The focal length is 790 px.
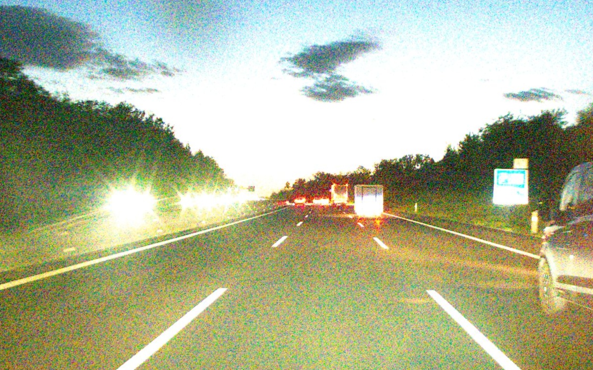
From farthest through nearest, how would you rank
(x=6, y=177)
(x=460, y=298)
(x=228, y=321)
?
(x=6, y=177), (x=460, y=298), (x=228, y=321)

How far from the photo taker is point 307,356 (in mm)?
7580

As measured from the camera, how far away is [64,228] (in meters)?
20.6

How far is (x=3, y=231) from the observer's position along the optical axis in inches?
666

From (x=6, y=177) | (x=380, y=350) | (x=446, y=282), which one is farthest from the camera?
(x=6, y=177)

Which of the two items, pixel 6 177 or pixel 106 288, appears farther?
pixel 6 177

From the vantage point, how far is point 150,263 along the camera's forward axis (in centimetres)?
1808

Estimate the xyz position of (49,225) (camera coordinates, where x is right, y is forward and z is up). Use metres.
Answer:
(-5.90, 19.57, -0.94)

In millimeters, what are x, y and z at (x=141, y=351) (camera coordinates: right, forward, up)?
(-1499, 7829, -1540)

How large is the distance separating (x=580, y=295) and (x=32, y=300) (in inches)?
300

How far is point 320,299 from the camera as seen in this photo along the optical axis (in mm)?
11942

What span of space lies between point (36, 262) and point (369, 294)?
8.89 meters

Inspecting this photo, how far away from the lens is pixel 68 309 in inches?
429

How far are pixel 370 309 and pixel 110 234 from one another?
15211 mm

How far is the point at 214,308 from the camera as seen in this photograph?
36.1 feet

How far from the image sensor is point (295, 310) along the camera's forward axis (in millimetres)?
10694

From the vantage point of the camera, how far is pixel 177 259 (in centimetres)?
1921

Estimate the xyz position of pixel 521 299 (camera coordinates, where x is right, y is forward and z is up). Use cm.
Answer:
(343, 1188, -168)

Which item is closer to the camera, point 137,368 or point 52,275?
point 137,368

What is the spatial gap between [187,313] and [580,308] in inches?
196

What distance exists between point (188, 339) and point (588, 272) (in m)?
4.50

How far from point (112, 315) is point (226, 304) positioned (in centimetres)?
164

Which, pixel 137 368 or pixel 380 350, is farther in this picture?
pixel 380 350
